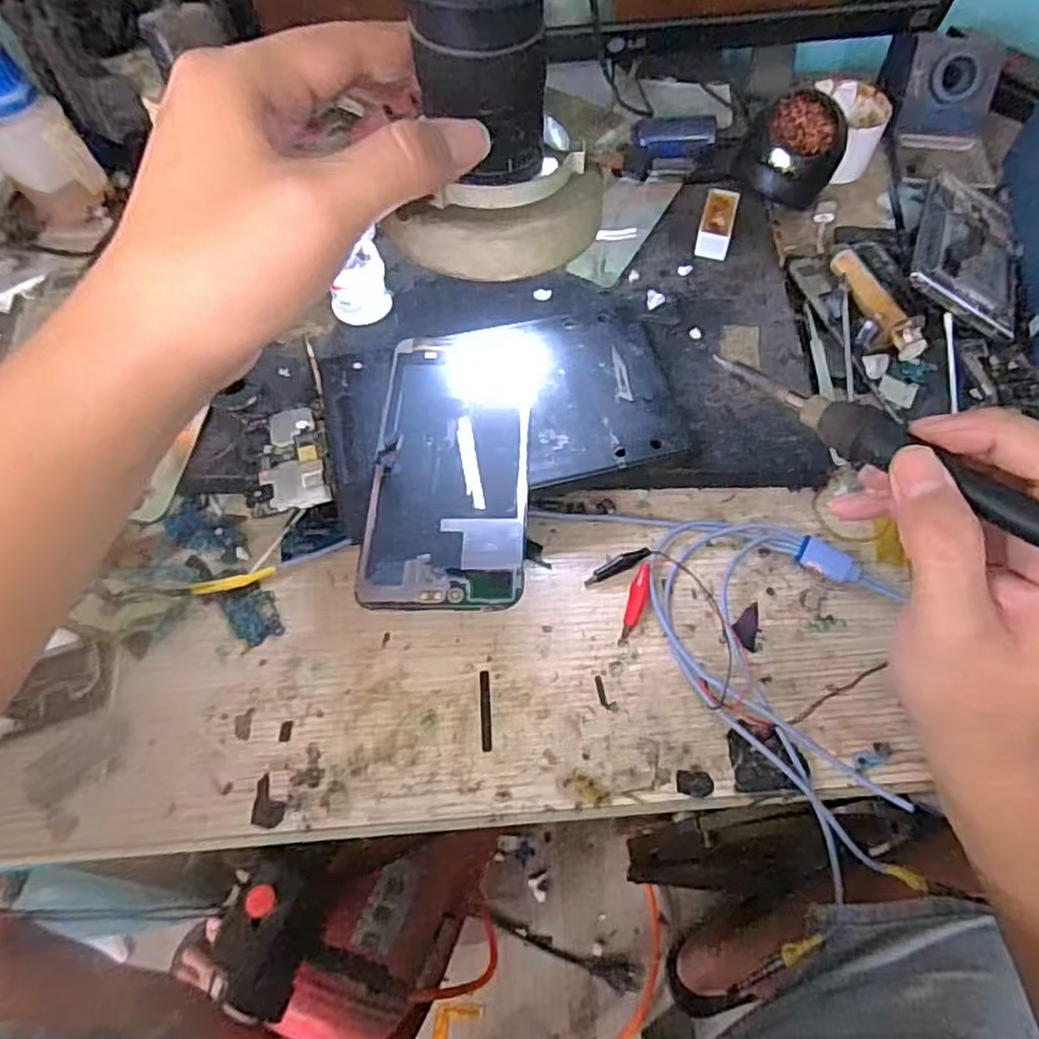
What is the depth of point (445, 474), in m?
0.34
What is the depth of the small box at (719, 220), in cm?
46.5
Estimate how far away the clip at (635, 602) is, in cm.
34.5
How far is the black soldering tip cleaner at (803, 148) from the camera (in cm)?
49.4
